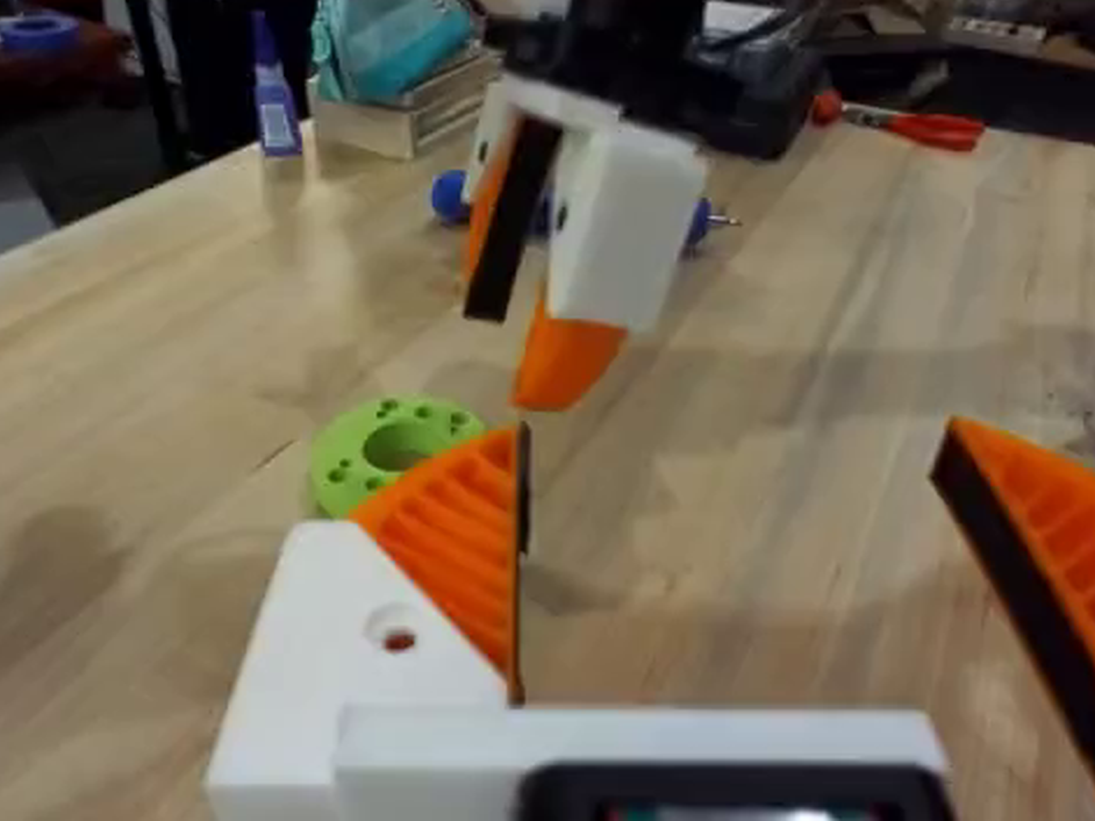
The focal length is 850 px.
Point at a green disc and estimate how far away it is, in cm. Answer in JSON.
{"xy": [396, 429], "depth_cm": 43.1}
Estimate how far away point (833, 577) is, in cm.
38.6
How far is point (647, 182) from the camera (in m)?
0.239
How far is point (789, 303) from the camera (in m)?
0.578
